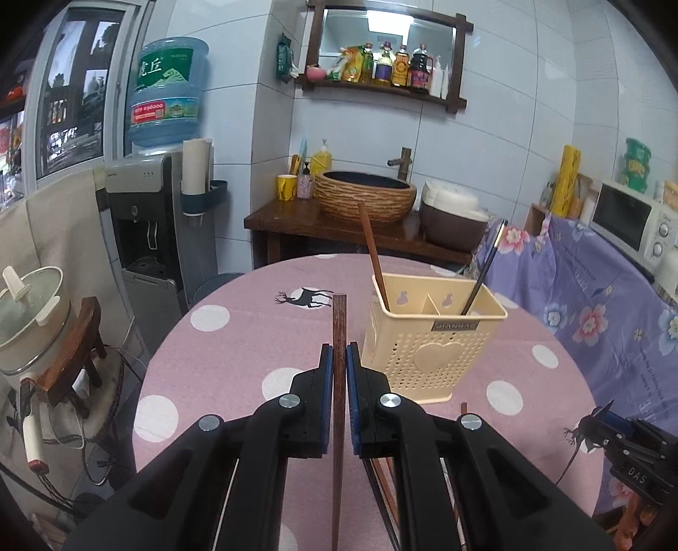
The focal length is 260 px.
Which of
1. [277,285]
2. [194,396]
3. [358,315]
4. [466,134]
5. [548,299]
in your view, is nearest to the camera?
[194,396]

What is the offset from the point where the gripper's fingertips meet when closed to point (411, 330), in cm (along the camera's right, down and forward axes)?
(6.6, 0.8, 10.0)

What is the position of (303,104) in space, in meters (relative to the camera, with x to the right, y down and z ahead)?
(-0.170, -0.854, 1.010)

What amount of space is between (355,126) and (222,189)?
68.2cm

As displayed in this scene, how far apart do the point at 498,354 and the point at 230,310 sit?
0.491 metres

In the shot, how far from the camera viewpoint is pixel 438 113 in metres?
0.952

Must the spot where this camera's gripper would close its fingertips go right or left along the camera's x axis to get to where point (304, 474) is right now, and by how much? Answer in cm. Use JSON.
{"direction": "left", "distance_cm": 3.7}

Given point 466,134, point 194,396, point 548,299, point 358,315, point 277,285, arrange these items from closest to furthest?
point 194,396, point 358,315, point 277,285, point 548,299, point 466,134

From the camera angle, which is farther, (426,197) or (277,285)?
(426,197)

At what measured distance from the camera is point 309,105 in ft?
3.320

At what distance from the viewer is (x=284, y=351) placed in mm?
372

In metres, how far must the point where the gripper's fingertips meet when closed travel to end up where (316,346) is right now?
0.267

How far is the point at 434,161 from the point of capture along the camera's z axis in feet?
3.536

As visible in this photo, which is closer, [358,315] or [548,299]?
[358,315]

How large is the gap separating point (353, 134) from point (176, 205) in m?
0.830

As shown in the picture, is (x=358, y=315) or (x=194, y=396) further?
(x=358, y=315)

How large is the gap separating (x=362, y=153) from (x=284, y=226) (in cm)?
57.3

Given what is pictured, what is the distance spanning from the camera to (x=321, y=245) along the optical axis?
3.457ft

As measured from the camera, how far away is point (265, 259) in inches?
42.62

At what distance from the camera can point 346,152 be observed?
111.5 centimetres

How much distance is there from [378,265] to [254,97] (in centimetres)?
81.0

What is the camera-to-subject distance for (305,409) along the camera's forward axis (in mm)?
71

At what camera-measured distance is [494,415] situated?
29.2 centimetres

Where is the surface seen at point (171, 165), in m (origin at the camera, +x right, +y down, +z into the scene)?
(-0.491, -0.347, 0.587)

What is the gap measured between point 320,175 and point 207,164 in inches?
16.42

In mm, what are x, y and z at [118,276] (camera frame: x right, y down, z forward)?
(-881, -33, 755)

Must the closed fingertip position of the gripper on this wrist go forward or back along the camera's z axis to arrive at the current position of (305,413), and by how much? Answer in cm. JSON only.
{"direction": "back", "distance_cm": 6.1}
